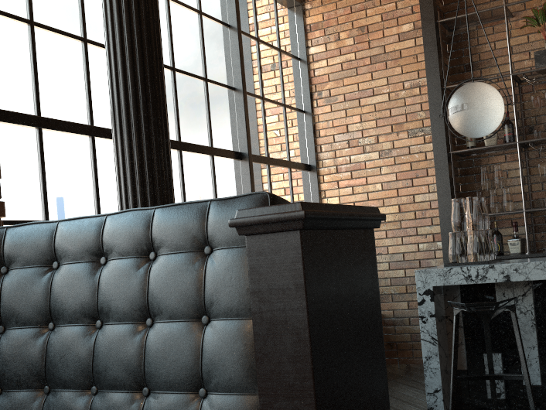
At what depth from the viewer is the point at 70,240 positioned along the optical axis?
1949 mm

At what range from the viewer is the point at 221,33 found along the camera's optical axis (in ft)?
17.9

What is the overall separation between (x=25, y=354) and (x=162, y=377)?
1.58 ft

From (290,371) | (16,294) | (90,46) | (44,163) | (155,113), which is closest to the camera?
(290,371)

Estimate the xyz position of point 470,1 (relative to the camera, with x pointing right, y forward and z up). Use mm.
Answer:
(1791, 6255, 1842)

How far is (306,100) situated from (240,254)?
16.6 ft

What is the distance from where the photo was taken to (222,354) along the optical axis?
63.4 inches

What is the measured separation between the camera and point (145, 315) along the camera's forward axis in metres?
1.77

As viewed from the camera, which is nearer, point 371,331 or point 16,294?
point 371,331

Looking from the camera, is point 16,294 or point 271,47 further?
point 271,47

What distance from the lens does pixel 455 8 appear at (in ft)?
20.7

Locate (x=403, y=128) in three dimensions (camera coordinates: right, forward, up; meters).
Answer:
(1.16, 6.12, 0.68)

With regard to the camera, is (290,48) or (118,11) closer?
(118,11)

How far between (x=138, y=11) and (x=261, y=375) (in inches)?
58.9

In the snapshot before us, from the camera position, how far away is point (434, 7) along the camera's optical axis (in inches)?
237

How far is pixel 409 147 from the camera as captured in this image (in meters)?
6.09

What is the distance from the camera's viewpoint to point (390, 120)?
20.3 feet

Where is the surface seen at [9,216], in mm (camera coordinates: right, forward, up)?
(-1319, 3483, -62)

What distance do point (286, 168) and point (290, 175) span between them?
8cm

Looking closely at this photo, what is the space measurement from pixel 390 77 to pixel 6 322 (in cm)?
481

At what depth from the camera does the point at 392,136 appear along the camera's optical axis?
617cm

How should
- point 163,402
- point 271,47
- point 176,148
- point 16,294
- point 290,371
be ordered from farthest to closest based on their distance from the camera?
point 271,47
point 176,148
point 16,294
point 163,402
point 290,371

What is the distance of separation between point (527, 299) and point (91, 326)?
2.84 meters
